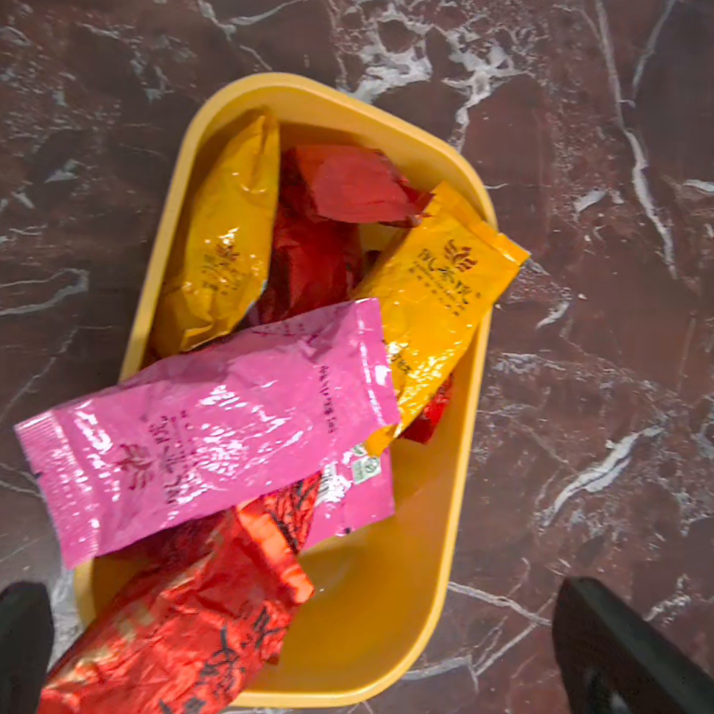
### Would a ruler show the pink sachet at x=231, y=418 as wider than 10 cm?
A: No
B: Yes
A: No

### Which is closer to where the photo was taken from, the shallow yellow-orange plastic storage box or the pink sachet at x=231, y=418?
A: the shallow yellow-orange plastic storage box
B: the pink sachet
B: the pink sachet

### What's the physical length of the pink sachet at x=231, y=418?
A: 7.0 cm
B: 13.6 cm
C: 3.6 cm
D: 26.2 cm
B: 13.6 cm

